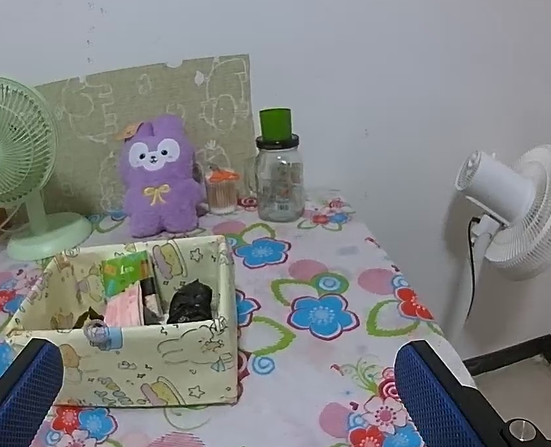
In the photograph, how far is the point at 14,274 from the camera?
55.4 centimetres

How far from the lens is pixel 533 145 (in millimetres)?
865

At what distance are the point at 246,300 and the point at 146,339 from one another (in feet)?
0.679

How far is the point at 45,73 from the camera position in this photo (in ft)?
2.128

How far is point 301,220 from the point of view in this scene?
2.258 feet

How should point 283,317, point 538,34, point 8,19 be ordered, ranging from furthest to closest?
1. point 538,34
2. point 8,19
3. point 283,317

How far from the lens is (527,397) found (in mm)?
1088

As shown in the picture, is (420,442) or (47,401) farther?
(420,442)

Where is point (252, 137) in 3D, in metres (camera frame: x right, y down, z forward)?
(-0.044, -0.167, 0.770)

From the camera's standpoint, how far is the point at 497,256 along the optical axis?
28.77 inches

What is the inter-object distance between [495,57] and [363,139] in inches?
15.27

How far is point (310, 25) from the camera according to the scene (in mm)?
698

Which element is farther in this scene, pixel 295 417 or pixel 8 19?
pixel 8 19

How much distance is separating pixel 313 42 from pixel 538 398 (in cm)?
131.2

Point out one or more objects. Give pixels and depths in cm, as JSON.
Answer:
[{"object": "pink tissue pack", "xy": [126, 307], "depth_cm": 34.6}, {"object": "green packet", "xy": [124, 272], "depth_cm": 39.2}, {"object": "pale yellow cartoon-print fabric box", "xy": [159, 368], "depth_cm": 30.5}]

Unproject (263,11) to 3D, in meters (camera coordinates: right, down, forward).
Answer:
(-0.014, -0.395, 0.675)

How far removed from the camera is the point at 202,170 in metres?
0.774

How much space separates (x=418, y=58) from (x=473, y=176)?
0.267m
